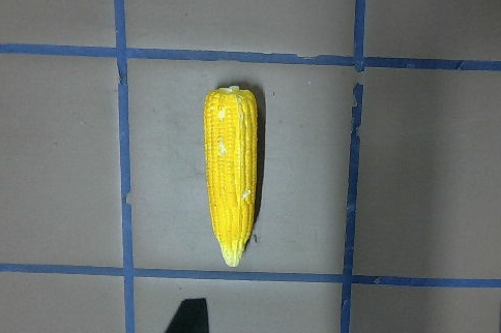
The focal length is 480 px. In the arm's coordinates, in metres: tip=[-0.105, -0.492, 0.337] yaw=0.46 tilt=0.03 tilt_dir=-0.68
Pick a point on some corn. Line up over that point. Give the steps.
Corn: pixel (231, 109)
Going straight down, the gripper lands at: (323, 145)
Offset right in the picture ≈ -0.086 m
Offset up in the picture ≈ 0.044 m
Picture right, in the arm's axes = (cos(yaw), sin(yaw)) = (cos(0.46), sin(0.46)) = (0.896, 0.444)
Picture up, in the arm's axes = (-sin(yaw), cos(yaw)) = (-0.444, 0.896)
Move = offset right * picture right + offset up * picture up = -0.086 * (0.896, 0.444) + 0.044 * (-0.444, 0.896) = (-0.097, 0.001) m
Target = tip + move = (-0.105, -0.492) + (-0.097, 0.001) = (-0.202, -0.491) m
Distance to move = sqrt((-0.097)^2 + 0.001^2) = 0.097 m
Already lined up (within 0.02 m)? 0.097 >= 0.02, so no
